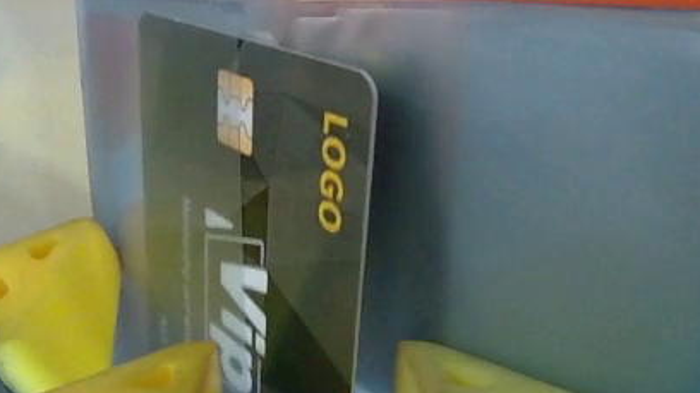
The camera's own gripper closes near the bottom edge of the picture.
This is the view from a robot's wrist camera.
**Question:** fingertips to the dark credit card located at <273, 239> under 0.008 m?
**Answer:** nope

